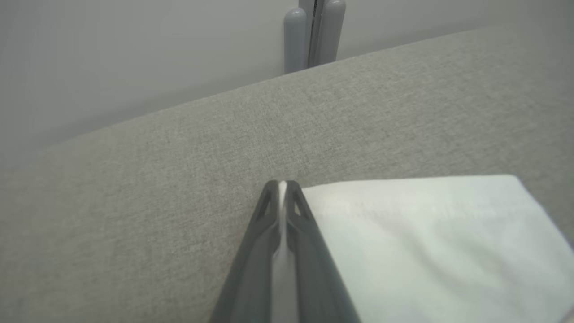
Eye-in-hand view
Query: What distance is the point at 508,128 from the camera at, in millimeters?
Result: 106mm
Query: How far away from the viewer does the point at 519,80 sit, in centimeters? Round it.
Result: 12cm
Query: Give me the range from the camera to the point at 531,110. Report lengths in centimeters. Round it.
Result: 11cm
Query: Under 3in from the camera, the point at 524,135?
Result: nope
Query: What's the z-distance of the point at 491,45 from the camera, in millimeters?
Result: 139mm
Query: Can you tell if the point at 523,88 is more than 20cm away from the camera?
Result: nope
